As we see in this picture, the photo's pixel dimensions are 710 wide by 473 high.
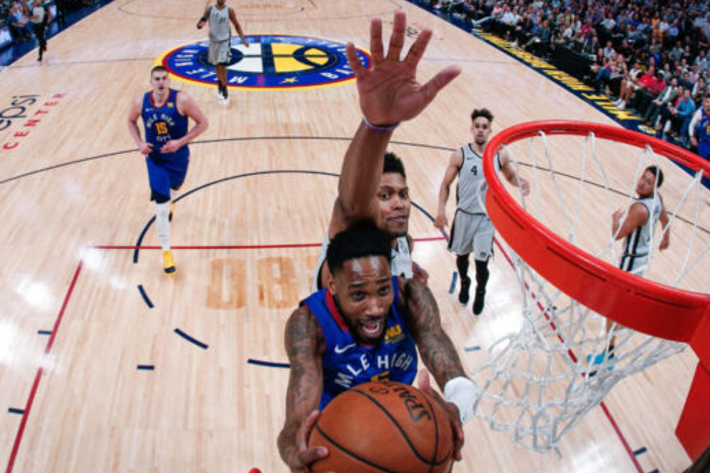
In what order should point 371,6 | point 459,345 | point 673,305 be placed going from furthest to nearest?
point 371,6
point 459,345
point 673,305

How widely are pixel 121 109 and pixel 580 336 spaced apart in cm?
833

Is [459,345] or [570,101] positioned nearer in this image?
[459,345]

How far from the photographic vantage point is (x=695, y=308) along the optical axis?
1905 millimetres

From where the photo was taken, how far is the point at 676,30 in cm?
1377

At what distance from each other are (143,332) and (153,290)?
58 cm

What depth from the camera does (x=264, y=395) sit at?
4.08 m

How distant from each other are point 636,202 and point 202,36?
1315cm

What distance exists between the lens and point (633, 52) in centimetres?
1204

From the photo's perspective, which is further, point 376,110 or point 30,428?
point 30,428

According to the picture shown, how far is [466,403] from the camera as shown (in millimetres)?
2037

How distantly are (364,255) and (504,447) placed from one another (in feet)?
7.69

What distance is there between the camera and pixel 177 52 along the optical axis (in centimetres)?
1307

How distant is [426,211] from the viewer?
6.57 meters

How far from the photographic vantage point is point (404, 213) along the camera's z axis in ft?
10.3

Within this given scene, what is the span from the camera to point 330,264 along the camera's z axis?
228cm

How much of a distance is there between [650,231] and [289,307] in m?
2.95

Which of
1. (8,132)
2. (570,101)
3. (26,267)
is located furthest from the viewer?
(570,101)

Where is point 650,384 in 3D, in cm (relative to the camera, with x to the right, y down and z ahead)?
(231, 115, 431)

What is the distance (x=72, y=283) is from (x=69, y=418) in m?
1.72

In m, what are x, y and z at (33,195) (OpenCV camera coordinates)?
(-3.90, -0.49, 6.77)

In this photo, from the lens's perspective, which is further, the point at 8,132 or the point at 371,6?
the point at 371,6

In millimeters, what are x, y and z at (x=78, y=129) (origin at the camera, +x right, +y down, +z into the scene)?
(-4293, -1653, 8681)
